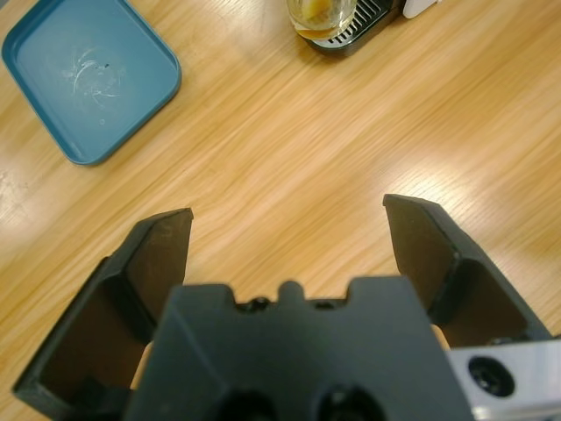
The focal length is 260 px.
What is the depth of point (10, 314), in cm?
30.5
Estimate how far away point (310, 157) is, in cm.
27.3
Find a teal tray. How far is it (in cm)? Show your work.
Position in the image: (88, 74)
Opposite edges: (36, 113), (141, 17)
Span in the image = sqrt((141 - 36)^2 + (113 - 17)^2) = 142 px
True span ≈ 17.2 cm
Depth = focal length * true span / span in the image = 260 * 17.2 / 142 = 31.5 cm
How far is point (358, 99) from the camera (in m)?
0.270
